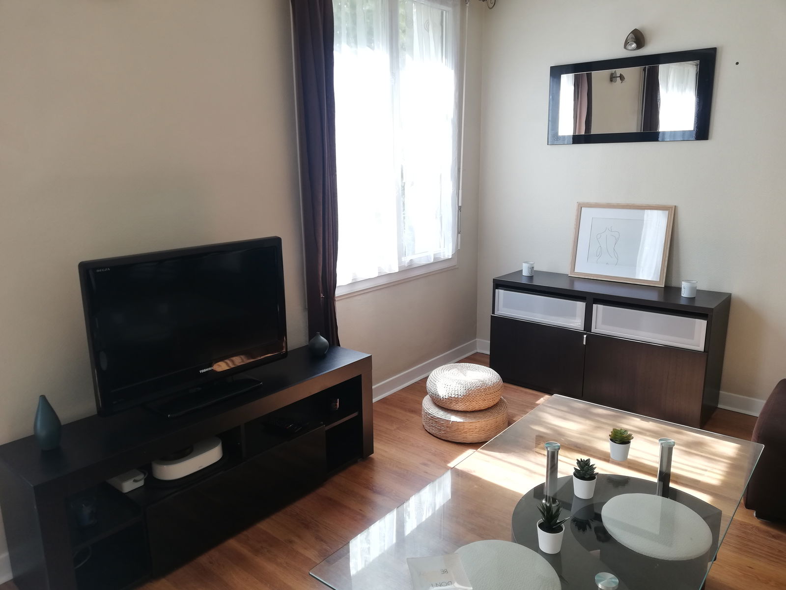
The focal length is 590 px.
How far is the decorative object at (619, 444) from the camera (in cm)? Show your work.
Endpoints: (621, 428), (621, 461)
Physical size ≈ 10.4 cm
Size in the image = 461 - 428 = 33 px
Distance = focal length · physical size / size in the image = 590 · 10.4 / 33 = 185.9 cm
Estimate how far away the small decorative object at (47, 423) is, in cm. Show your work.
Endpoints: (44, 395), (44, 451)
Physical size ≈ 17.5 cm
Size in the image = 451 - 395 = 56 px
Distance = focal length · physical size / size in the image = 590 · 17.5 / 56 = 184.4 cm
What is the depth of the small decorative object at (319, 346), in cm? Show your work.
Endpoints: (310, 339), (326, 353)
Physical size ≈ 9.9 cm
Size in the image = √((326 - 310)² + (353 - 339)²) = 21 px
Distance = focal length · physical size / size in the image = 590 · 9.9 / 21 = 278.1 cm
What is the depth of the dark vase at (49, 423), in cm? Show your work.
Endpoints: (44, 395), (44, 451)
Physical size ≈ 17.4 cm
Size in the image = 451 - 395 = 56 px
Distance = focal length · physical size / size in the image = 590 · 17.4 / 56 = 183.3 cm
